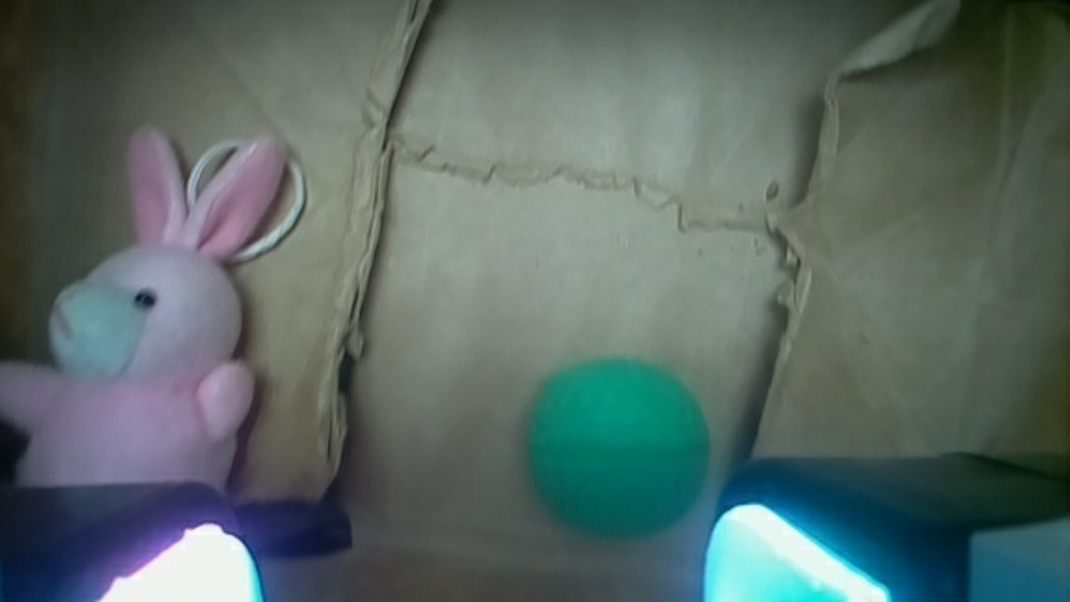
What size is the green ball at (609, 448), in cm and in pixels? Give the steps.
Real span ≈ 3.6 cm
Edges: (530, 448), (707, 448)
Span in the image = 707 - 530 = 177 px
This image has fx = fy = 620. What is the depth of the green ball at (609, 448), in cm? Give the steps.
Distance from the camera = focal length · real span / span in the image = 620 · 3.6 / 177 = 12.6 cm
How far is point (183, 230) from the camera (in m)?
0.14
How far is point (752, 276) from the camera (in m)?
0.15
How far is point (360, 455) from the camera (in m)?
0.15
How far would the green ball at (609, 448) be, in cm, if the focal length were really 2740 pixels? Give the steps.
Distance from the camera = focal length · real span / span in the image = 2740 · 3.6 / 177 = 55.7 cm
